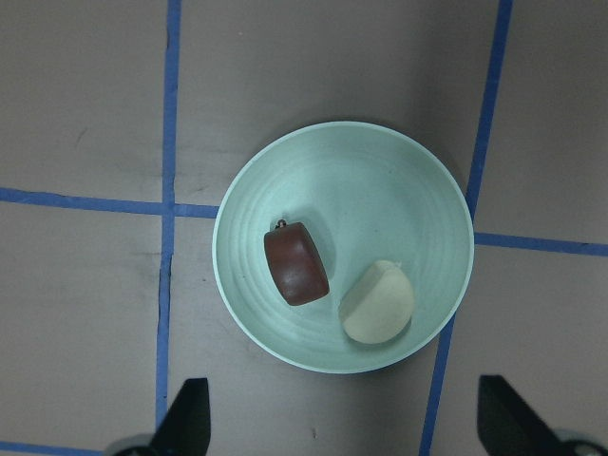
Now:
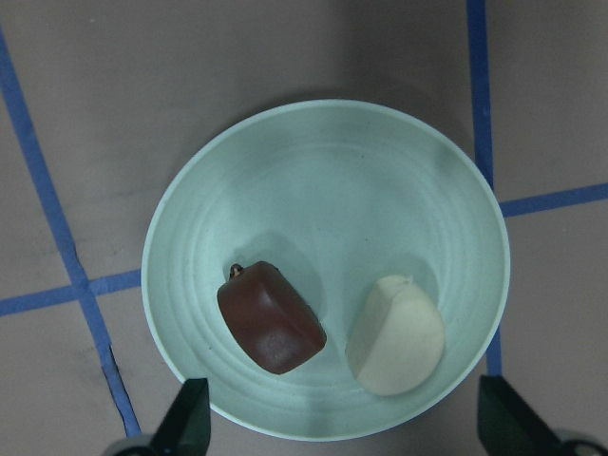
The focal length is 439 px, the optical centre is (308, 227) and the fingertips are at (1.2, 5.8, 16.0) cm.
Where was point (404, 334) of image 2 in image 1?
[386, 298]
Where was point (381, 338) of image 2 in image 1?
[369, 296]
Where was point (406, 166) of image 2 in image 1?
[417, 187]
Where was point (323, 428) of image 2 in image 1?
[306, 360]
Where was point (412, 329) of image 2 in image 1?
[392, 296]
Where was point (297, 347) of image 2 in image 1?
[311, 286]
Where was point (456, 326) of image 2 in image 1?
[423, 312]
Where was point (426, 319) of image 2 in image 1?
[403, 292]
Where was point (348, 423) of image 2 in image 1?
[325, 361]
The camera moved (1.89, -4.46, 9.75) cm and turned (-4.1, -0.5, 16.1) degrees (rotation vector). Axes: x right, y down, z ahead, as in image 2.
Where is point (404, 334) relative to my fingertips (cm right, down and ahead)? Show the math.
Match in image 1: (386, 298)
Lens distortion: small
With the camera's turn undone = (386, 298) rotated by (4.1, 0.5, -16.1) degrees = (402, 242)
Shift in y = 242 - 334 = -92 px
Pixels from centre = 242 - 227 = 15 px
Depth = (focal length * move down - pixels from centre * move ahead) / shift = (439 * (-4.46) - 15 * 9.75) / (-92) = (-1957.94 - 146.25) / (-92) = -2104.19 / (-92) = 22.9 cm
Right of the camera = (x - centre x) * depth / focal length = (404 - 308) * 22.9 / 439 = 5.0 cm
Down from the camera = (y - centre y) * depth / focal length = (334 - 227) * 22.9 / 439 = 5.6 cm
Offset = (right, down, depth) - fingertips = (5.0, 5.6, 22.9) - (1.2, 5.8, 16.0) = (3.8, -0.2, 6.9) cm
Would closing now pinch that exact spot? no
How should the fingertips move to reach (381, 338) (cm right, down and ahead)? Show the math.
Match in image 1: (369, 296)
Lens distortion: small
With the camera's turn undone = (369, 296) rotated by (4.1, 0.5, -16.1) degrees = (385, 245)
Shift in y = 245 - 338 = -93 px
Pixels from centre = 245 - 227 = 18 px
Depth = (focal length * move down - pixels from centre * move ahead) / shift = (439 * (-4.46) - 18 * 9.75) / (-93) = (-1957.94 - 175.5) / (-93) = -2133.44 / (-93) = 22.9 cm
Right of the camera = (x - centre x) * depth / focal length = (381 - 308) * 22.9 / 439 = 3.8 cm
Down from the camera = (y - centre y) * depth / focal length = (338 - 227) * 22.9 / 439 = 5.8 cm
Offset = (right, down, depth) - fingertips = (3.8, 5.8, 22.9) - (1.2, 5.8, 16.0) = (2.6, 0.0, 6.9) cm
Would closing now pinch that exact spot? no
